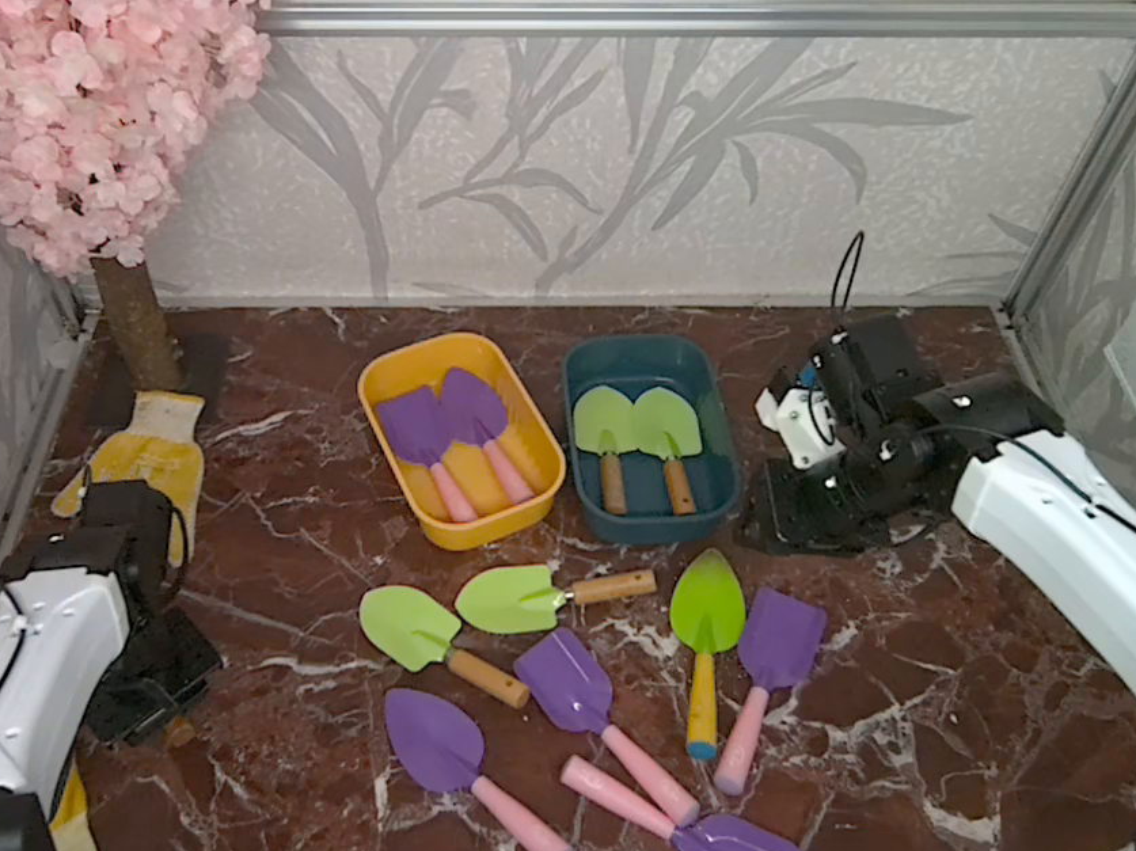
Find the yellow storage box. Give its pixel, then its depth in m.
(458, 441), 1.091 m
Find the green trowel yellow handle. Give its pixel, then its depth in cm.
(706, 606), 97.1 cm
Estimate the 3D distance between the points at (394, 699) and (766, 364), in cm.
58.5
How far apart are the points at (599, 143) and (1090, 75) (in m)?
0.514
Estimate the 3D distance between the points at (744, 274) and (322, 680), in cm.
70.1
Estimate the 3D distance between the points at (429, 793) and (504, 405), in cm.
42.1
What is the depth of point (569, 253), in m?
1.219
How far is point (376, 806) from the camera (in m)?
0.851
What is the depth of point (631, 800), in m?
0.838
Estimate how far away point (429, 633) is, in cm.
95.4
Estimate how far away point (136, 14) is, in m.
0.737
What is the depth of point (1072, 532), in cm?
51.5
